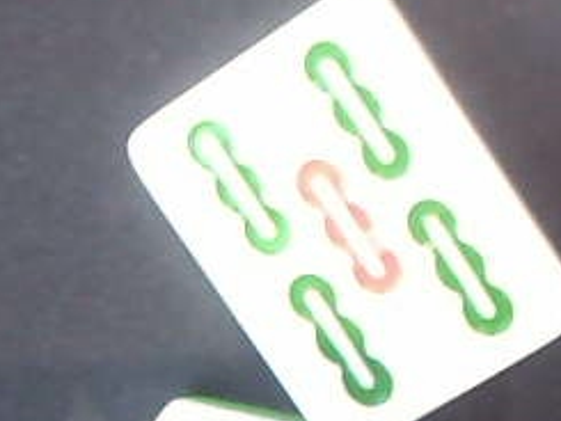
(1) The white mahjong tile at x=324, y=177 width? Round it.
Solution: 3 cm
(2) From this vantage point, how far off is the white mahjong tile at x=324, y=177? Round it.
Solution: 11 cm
